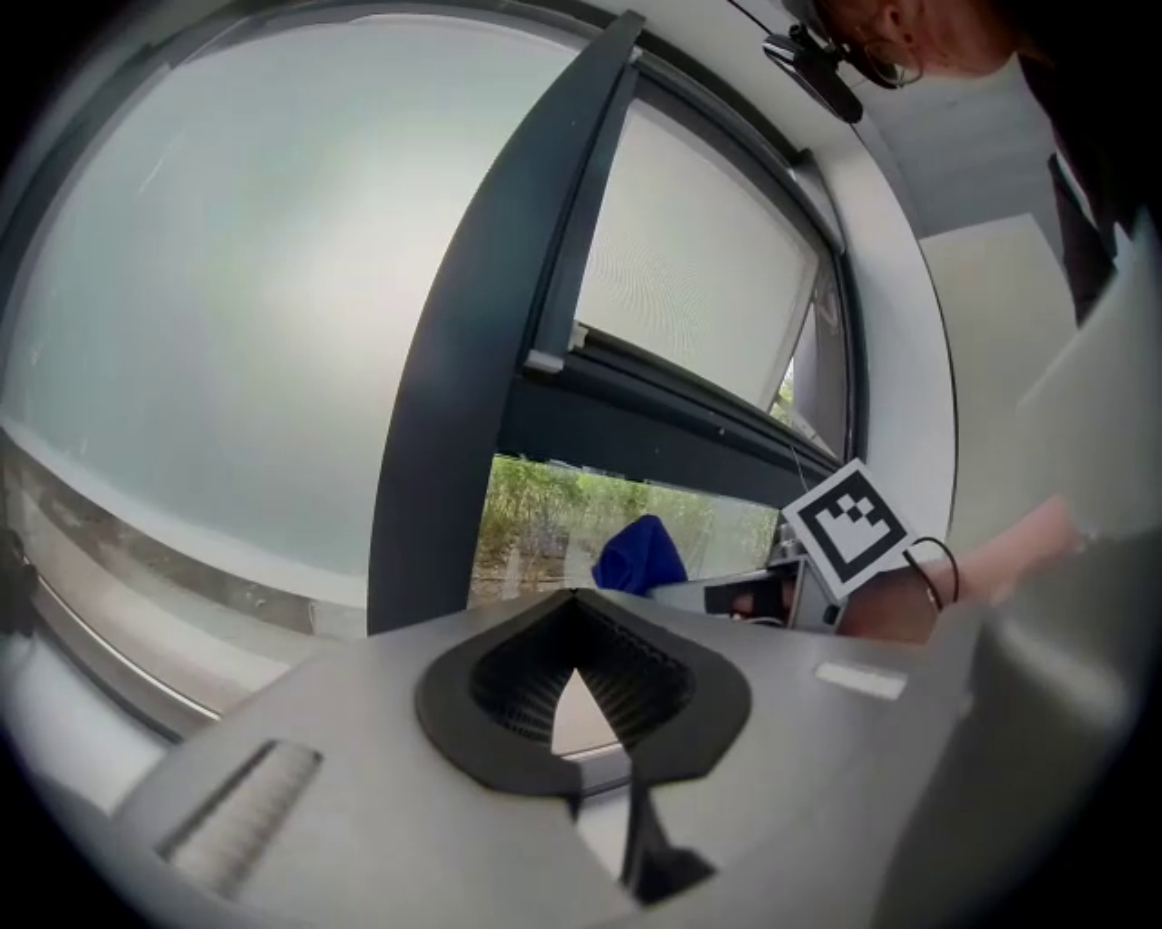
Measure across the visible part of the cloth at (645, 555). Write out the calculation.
Real size ≈ 7.6 cm
Opposite edges: (592, 577), (675, 544)
Apparent size = √((675 - 592)² + (577 - 544)²) = 89 px
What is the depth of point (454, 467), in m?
0.184
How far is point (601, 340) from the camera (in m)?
0.257
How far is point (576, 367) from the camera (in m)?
0.241
